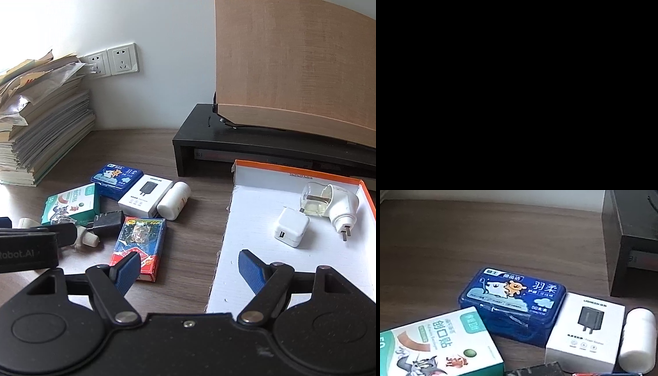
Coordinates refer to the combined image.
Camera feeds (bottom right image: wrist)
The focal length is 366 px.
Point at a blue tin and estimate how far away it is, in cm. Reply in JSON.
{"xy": [513, 299], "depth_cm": 32.4}
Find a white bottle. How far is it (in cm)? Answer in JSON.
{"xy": [637, 340], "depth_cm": 29.7}
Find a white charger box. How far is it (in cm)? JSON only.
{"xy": [586, 332], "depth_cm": 30.6}
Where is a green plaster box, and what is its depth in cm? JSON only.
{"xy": [434, 360], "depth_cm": 27.2}
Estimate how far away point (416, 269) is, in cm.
40.8
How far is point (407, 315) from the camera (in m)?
0.35
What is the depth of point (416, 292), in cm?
37.9
